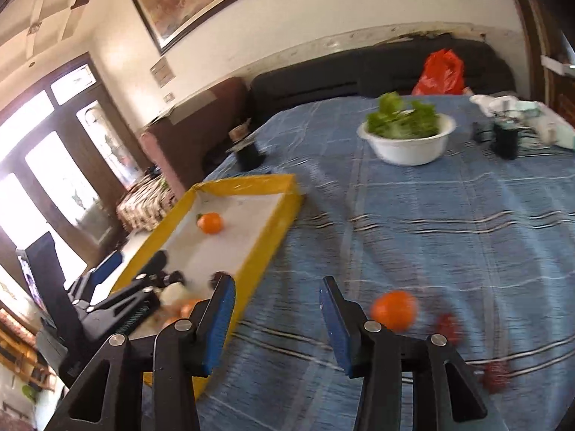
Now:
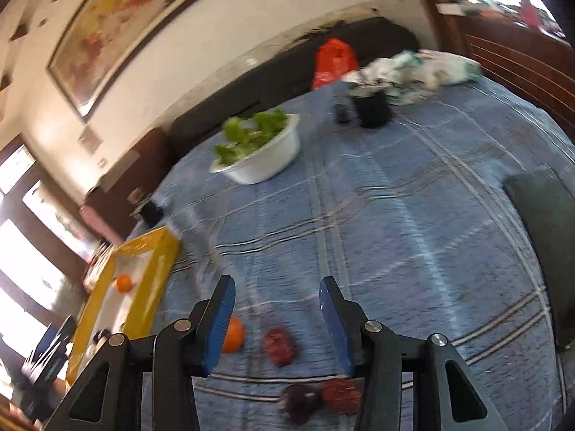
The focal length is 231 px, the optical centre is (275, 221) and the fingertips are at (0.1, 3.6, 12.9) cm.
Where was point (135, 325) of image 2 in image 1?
[249, 280]
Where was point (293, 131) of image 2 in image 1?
[450, 132]
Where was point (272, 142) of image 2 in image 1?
[438, 135]
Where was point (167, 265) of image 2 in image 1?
[288, 217]
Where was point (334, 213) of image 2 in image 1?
[484, 221]
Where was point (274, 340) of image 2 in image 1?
[444, 322]
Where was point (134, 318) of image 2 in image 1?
[250, 270]
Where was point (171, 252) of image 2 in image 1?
[295, 205]
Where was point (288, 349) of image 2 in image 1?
[455, 332]
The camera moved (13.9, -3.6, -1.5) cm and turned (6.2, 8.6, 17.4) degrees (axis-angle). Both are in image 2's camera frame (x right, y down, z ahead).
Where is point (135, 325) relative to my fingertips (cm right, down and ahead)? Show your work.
Same point in image 1: (249, 280)
Lens distortion: too large to triangulate
Depth ≈ 23.3 cm
Right of the camera ≈ -17.8 cm
Down from the camera ≈ 13.2 cm
From the fingertips = (right, down, depth) - fingertips = (-17.8, 13.2, 23.3) - (0.1, 3.6, 12.9) = (-17.9, 9.6, 10.4) cm
Between the fingers? no
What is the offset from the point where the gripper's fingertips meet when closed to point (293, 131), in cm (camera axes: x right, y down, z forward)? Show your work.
Same point in image 1: (450, 132)
Lens distortion: too large to triangulate
Depth ≈ 31.2 cm
Right of the camera ≈ 2.5 cm
Down from the camera ≈ -12.9 cm
From the fingertips = (right, down, depth) - fingertips = (2.5, -12.9, 31.2) - (0.1, 3.6, 12.9) = (2.4, -16.5, 18.3) cm
Between the fingers? no
